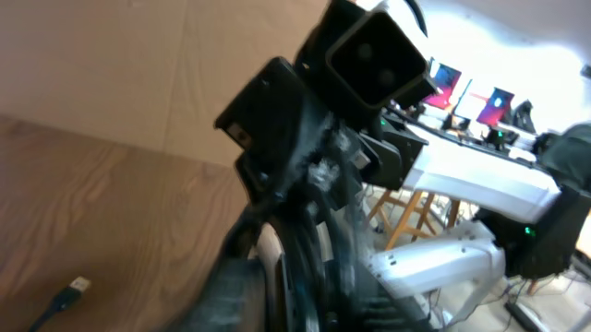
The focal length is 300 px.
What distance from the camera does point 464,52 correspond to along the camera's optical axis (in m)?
3.736

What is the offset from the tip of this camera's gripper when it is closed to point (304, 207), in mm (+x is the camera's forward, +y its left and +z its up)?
(30, -4, 17)

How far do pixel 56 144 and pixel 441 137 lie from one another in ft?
2.849

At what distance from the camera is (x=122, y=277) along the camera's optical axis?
0.488 meters

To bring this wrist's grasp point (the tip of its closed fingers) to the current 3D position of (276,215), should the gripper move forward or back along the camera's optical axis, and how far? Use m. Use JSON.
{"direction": "forward", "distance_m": 0.027}

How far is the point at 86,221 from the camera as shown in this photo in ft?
1.843

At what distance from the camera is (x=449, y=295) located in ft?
6.806

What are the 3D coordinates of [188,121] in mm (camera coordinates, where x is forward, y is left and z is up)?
(851, 309, 129)

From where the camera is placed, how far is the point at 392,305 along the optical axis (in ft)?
0.213

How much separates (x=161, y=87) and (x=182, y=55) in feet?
0.340

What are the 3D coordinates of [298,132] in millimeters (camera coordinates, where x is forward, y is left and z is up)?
(149, -1, 17)

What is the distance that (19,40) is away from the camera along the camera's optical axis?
2.321ft

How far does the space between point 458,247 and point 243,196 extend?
0.562 meters

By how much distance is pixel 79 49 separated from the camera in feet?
2.405

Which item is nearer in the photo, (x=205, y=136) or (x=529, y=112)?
(x=205, y=136)

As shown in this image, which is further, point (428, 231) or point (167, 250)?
point (428, 231)

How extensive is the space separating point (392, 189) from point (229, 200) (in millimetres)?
561

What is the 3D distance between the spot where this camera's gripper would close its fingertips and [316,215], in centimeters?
3.1

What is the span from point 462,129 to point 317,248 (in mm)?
3227

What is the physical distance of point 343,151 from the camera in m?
0.163

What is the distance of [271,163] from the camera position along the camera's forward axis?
0.561 feet

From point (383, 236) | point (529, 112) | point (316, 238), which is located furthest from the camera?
point (529, 112)

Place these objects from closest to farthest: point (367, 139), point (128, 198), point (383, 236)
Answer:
point (367, 139) < point (128, 198) < point (383, 236)

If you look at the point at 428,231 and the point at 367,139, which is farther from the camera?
the point at 428,231

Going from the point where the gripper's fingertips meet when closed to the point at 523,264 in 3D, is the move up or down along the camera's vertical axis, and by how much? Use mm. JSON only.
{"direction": "down", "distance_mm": 83}

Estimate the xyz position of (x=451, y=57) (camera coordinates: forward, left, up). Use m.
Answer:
(3.753, -1.934, 1.374)

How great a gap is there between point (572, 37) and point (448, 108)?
246.1 cm
